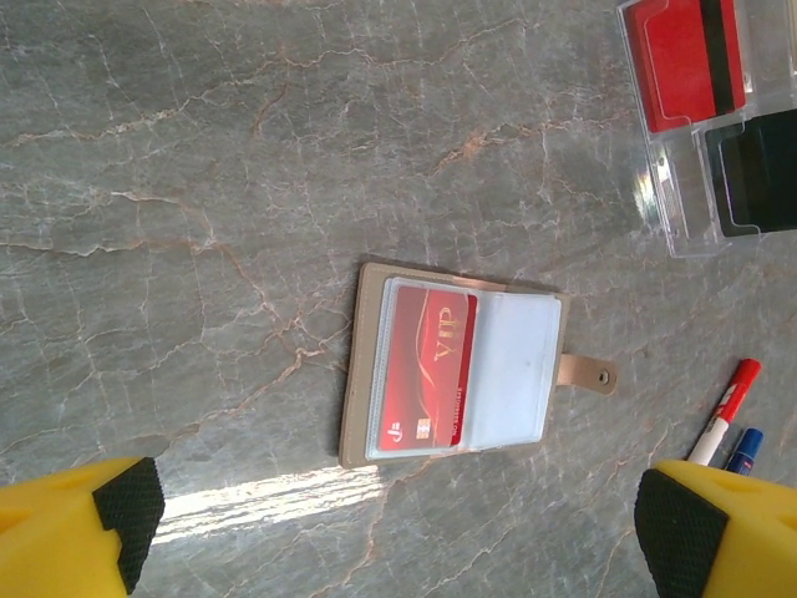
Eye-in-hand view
> Seen from the camera, would moving rightward make the gripper's sideways miss of the black card @ (760, 168) worse?
No.
> Is 'go left' good advice for getting the gripper to the black card @ (760, 168), judging by the camera view?
No.
